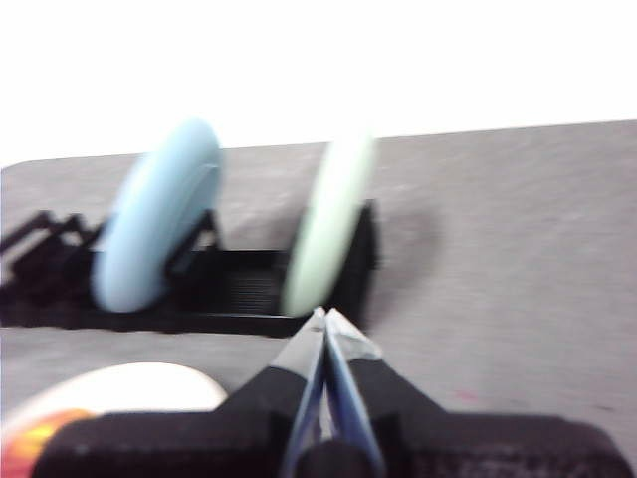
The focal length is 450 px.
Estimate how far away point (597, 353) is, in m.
0.34
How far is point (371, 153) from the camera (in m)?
0.34
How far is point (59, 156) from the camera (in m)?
0.95
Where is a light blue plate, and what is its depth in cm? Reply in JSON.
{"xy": [171, 184], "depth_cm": 34.7}
